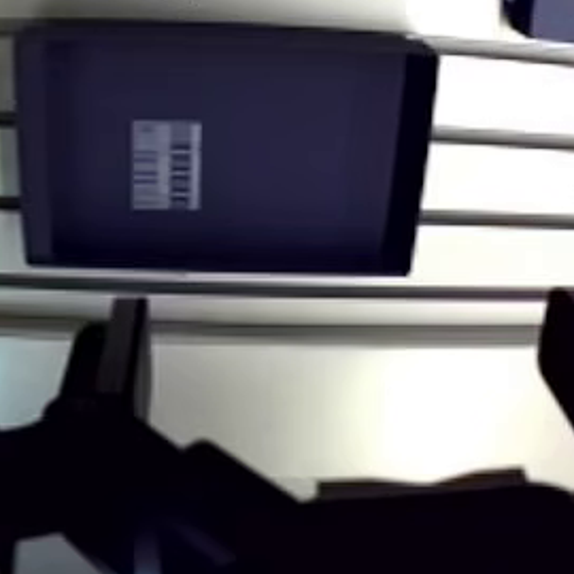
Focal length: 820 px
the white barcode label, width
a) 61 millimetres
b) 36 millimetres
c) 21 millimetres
b)
